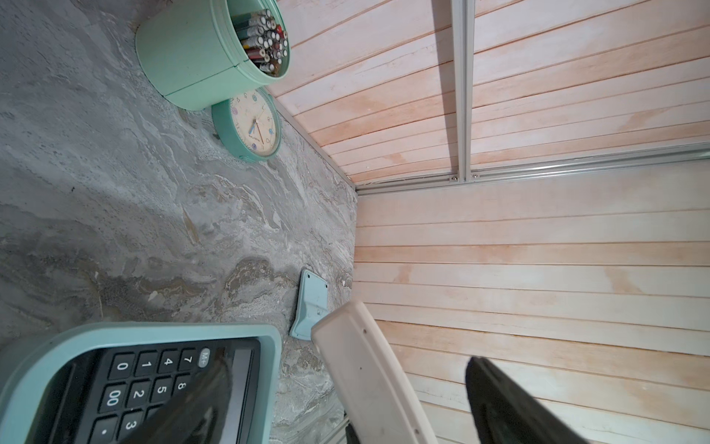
Vertical direction from the gripper's centerline to the clock in wrist view	Up.
EE vertical move in image to aim at the black calculator	Down.
the black calculator side relative to gripper (left/right)	Left.
the clock left/right of gripper	Left.
